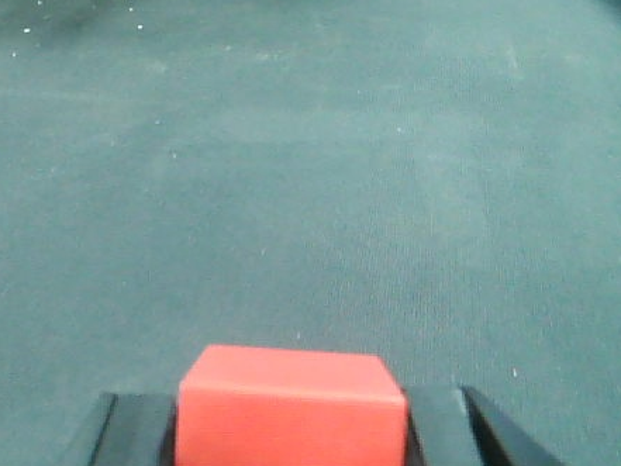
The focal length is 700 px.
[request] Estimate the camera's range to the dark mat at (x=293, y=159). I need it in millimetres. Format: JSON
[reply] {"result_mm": 641}
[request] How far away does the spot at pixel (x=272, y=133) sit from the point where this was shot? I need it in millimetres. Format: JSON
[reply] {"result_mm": 683}
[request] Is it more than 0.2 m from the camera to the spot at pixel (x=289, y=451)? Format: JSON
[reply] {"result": false}
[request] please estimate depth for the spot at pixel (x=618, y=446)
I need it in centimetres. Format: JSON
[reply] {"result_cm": 39.0}
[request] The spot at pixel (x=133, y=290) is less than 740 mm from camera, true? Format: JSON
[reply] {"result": true}
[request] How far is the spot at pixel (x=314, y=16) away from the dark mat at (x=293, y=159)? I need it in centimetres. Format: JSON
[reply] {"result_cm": 36.9}
